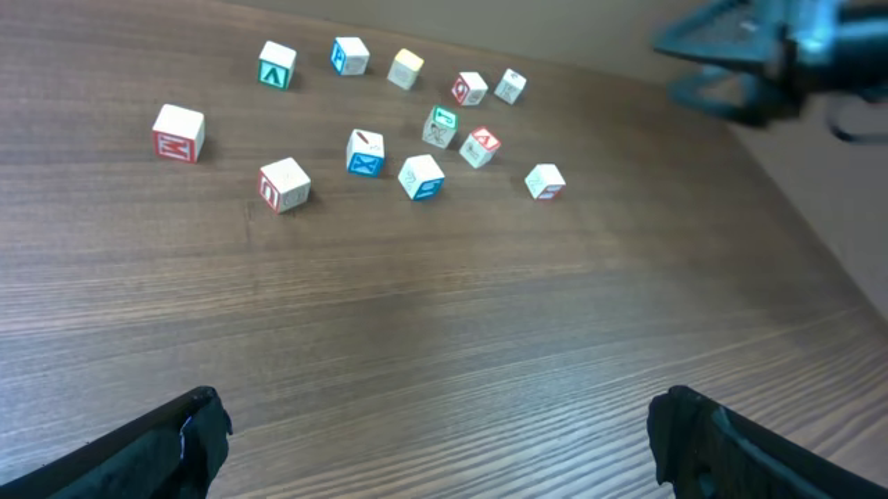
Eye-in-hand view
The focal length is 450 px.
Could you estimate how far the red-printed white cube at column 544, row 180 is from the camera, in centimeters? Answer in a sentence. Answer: From the lens, the red-printed white cube at column 544, row 180 is about 51.6 centimeters away.
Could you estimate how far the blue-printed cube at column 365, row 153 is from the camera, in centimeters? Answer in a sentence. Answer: From the lens, the blue-printed cube at column 365, row 153 is about 42.2 centimeters away.
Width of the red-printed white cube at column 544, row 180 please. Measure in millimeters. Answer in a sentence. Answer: In reality, the red-printed white cube at column 544, row 180 is 38 millimeters wide.
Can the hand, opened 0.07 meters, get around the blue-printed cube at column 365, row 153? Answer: Yes
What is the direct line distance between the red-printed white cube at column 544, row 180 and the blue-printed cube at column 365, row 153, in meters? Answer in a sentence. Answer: Measured in 3D, the distance from the red-printed white cube at column 544, row 180 to the blue-printed cube at column 365, row 153 is 0.211 meters.
